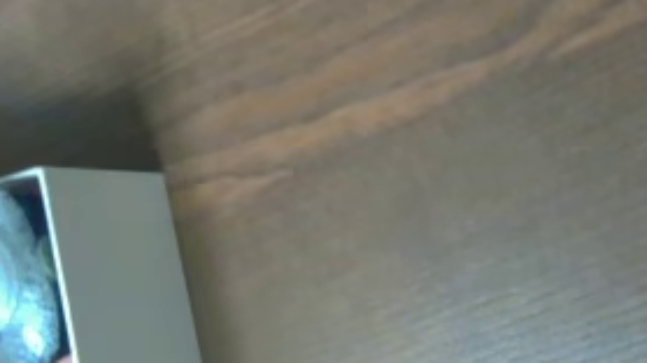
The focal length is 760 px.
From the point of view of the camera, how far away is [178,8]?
412mm

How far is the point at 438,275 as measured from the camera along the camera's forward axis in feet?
1.158

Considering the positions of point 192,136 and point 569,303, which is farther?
point 192,136

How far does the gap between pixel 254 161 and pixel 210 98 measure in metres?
0.043

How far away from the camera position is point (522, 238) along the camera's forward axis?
33.8 centimetres

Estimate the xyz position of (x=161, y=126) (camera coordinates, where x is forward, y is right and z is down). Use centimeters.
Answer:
(41.4, -8.7, -3.0)

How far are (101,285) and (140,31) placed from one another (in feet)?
0.488

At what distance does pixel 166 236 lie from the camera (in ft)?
1.329

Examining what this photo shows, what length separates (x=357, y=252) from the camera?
1.211 ft

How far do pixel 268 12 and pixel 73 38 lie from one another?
0.127 meters

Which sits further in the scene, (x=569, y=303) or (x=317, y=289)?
(x=317, y=289)

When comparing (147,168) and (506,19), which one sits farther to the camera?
(147,168)

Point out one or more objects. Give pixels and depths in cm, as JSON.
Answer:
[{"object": "container", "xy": [147, 352], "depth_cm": 36.8}]

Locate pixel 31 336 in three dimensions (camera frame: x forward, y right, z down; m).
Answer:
(0.317, -0.118, 0.062)

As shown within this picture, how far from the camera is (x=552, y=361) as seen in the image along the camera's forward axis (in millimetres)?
332

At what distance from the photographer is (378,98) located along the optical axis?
0.366m

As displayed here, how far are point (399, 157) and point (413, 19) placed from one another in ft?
0.219

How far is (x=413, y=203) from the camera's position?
358mm
